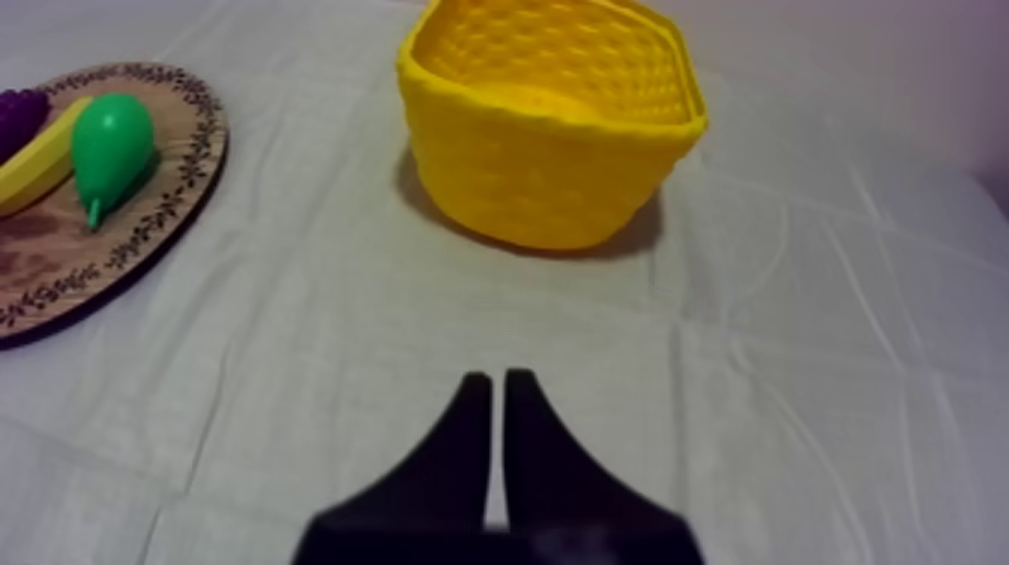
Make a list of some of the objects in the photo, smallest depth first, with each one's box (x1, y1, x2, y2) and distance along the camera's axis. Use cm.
- round wooden plate: [0, 63, 228, 349], 27.5 cm
- yellow basket: [396, 0, 707, 249], 28.0 cm
- green toy pear: [71, 93, 155, 230], 29.9 cm
- yellow toy banana: [0, 96, 92, 218], 30.5 cm

